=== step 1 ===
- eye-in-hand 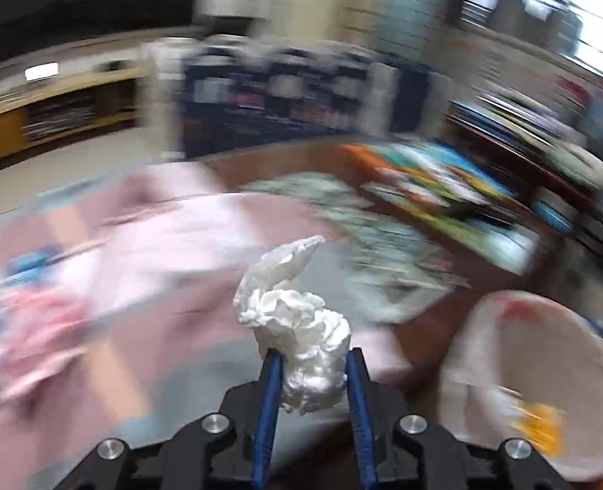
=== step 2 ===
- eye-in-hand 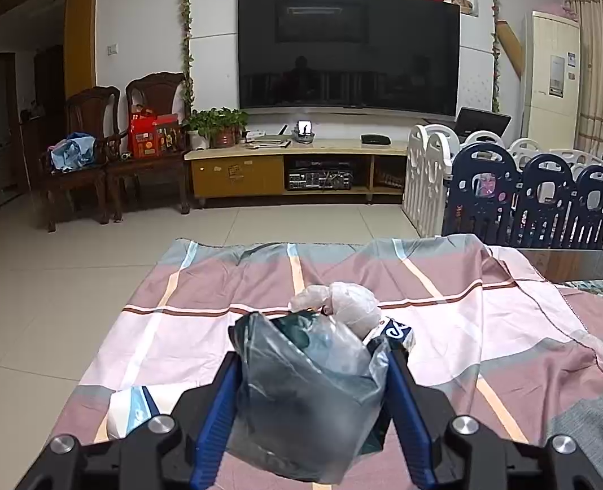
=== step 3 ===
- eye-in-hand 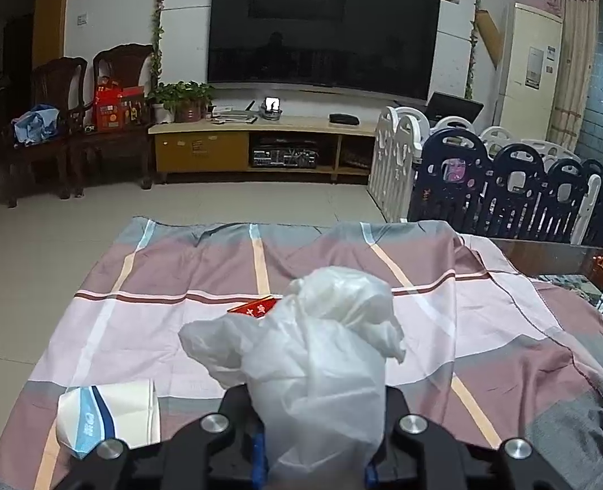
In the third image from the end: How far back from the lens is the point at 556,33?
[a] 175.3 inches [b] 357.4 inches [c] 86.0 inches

c

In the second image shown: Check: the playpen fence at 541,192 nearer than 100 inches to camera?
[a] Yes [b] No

a

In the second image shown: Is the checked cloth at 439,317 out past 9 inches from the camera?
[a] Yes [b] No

a

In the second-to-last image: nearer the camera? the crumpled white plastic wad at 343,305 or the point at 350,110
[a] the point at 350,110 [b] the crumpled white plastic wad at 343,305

b

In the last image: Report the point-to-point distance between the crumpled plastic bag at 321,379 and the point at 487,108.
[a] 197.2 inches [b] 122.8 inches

b

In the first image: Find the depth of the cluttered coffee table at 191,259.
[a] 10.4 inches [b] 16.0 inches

b

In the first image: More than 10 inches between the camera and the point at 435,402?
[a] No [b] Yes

b

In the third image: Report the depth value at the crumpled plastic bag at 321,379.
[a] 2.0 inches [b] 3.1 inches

b

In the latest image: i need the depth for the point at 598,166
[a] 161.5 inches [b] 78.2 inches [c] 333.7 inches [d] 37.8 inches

b

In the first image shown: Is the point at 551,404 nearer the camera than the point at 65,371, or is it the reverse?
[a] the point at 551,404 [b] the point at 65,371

b

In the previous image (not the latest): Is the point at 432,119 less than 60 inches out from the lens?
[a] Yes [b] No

b

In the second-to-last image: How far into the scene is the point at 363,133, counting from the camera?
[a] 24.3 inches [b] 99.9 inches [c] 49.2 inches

b

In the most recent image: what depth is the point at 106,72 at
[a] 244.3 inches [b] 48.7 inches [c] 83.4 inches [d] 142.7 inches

c

